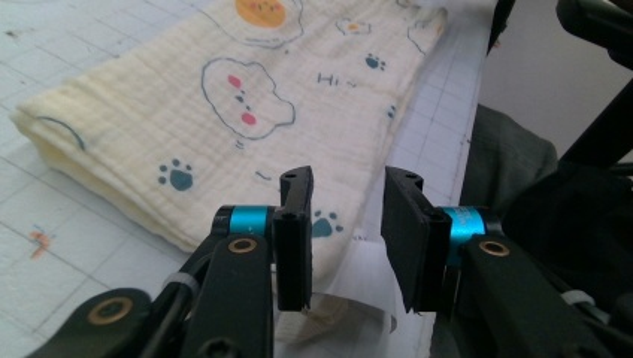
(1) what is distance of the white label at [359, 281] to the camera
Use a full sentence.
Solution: The camera sees the white label at [359, 281] at a depth of 14cm.
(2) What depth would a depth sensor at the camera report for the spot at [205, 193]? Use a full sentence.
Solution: Seen from the camera, the spot at [205, 193] lies at a depth of 15cm.
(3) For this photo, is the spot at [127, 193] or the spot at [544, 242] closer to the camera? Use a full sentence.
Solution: When the spot at [127, 193] and the spot at [544, 242] are compared by distance to the camera, the closer is the spot at [127, 193].
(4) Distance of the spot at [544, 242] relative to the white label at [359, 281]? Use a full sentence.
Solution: In the real scene, the white label at [359, 281] and the spot at [544, 242] are separated by 18cm, point to point.
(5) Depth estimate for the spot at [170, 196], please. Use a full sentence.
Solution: The estimated depth of the spot at [170, 196] from the camera is 14cm.
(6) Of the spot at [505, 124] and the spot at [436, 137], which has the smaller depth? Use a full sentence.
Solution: When the spot at [505, 124] and the spot at [436, 137] are compared by distance to the camera, the closer is the spot at [436, 137].
